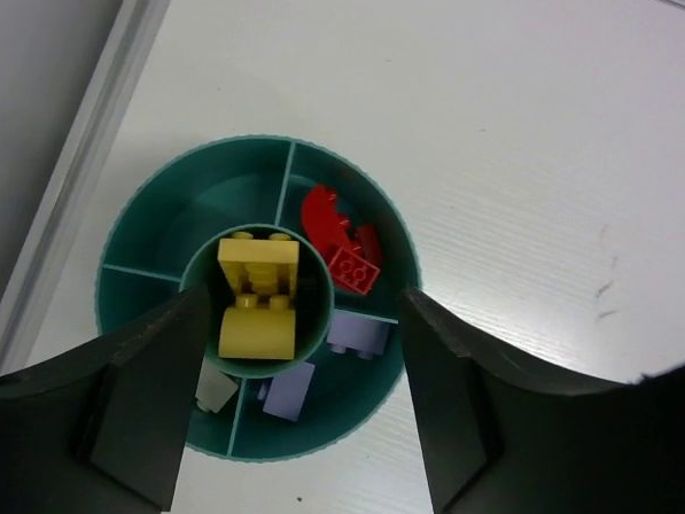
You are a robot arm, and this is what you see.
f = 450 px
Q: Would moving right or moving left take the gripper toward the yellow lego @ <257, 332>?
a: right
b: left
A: b
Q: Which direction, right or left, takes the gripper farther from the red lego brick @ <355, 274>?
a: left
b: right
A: a
